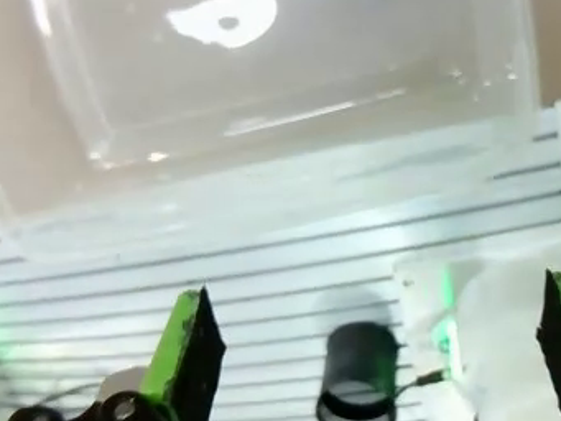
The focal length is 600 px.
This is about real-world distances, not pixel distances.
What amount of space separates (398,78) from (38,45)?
255 mm

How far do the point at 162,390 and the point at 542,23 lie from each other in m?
0.33

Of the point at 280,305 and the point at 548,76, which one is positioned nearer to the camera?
the point at 548,76

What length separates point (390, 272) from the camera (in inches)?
23.52

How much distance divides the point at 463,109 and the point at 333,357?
0.34 meters

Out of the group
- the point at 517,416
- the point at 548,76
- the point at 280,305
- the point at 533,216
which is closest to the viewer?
the point at 548,76

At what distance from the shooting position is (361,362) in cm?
58.9

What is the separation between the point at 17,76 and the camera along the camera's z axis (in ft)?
1.24

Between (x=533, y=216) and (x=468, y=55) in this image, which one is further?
(x=533, y=216)

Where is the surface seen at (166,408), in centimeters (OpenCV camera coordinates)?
(-2.1, 3.6, 10.4)

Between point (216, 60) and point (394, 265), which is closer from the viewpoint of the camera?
point (216, 60)

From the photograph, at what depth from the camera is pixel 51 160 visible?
0.40 m

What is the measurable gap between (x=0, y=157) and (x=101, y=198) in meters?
0.07

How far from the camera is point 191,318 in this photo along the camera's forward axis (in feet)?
0.43

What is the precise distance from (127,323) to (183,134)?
35.6cm

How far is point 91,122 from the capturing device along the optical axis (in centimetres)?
41.9

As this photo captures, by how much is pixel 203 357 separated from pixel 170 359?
1.3 centimetres

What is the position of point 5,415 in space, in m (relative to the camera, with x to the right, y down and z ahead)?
(-0.405, 0.301, 0.779)

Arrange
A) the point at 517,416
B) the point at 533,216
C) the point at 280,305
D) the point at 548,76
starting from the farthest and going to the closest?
the point at 280,305
the point at 533,216
the point at 517,416
the point at 548,76

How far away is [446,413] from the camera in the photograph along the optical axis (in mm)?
676

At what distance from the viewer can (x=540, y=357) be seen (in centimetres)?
44.7

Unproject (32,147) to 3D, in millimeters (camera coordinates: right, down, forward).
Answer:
(-172, -40, 388)

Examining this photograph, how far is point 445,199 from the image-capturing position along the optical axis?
0.55m
